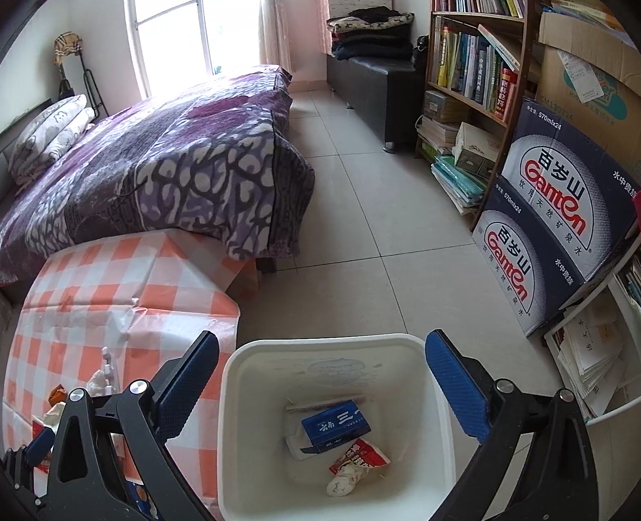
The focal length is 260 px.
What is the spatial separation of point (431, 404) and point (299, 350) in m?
0.154

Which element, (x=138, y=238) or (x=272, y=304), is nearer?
(x=138, y=238)

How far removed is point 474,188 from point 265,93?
2.201 feet

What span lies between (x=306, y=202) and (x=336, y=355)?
1.058 feet

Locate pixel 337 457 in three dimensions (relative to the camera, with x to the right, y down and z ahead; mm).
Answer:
(30, 353, 356)

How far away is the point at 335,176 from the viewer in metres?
0.932

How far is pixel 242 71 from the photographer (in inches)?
44.65

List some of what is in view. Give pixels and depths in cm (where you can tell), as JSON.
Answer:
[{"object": "blue box", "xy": [335, 425], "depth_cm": 37.7}, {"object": "red wrapper", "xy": [358, 452], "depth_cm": 33.7}, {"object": "bookshelf", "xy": [471, 67], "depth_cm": 52.9}, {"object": "white paper rack", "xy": [591, 360]}, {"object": "bin", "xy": [240, 406], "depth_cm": 23.4}, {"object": "tissue ball", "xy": [339, 484]}]

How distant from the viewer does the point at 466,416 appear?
6.2 cm

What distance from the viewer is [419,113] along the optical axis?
86.4cm

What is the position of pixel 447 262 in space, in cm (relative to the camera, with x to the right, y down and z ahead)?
(35.3, 0.5, 64.7)

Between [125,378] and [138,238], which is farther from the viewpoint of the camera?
[138,238]

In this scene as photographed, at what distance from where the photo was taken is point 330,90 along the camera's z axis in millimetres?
1913

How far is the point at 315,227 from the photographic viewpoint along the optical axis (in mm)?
751

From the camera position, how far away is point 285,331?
1.786ft

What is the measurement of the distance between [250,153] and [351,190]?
525 millimetres

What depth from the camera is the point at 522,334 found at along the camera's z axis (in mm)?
482

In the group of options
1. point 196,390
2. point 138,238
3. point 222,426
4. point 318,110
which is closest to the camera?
point 196,390
